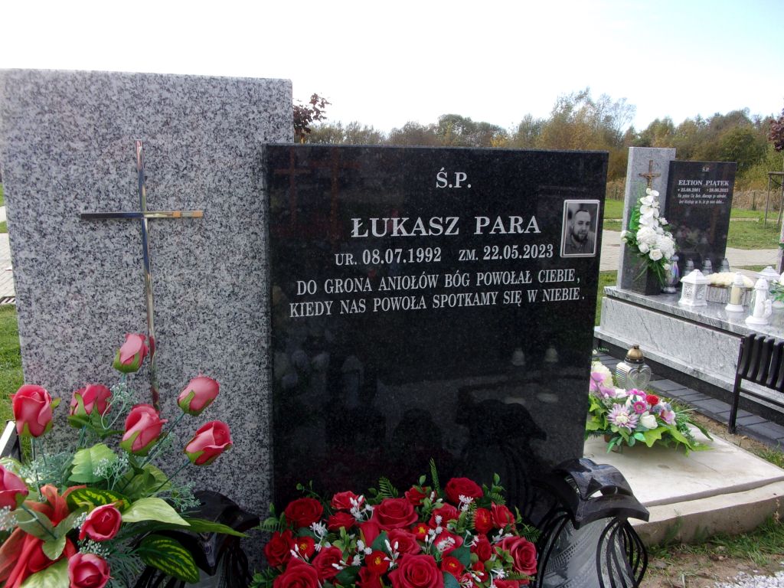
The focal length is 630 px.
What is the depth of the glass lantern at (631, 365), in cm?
348.5
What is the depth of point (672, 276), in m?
4.718
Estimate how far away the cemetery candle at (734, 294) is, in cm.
416.3
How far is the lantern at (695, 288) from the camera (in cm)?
429.9
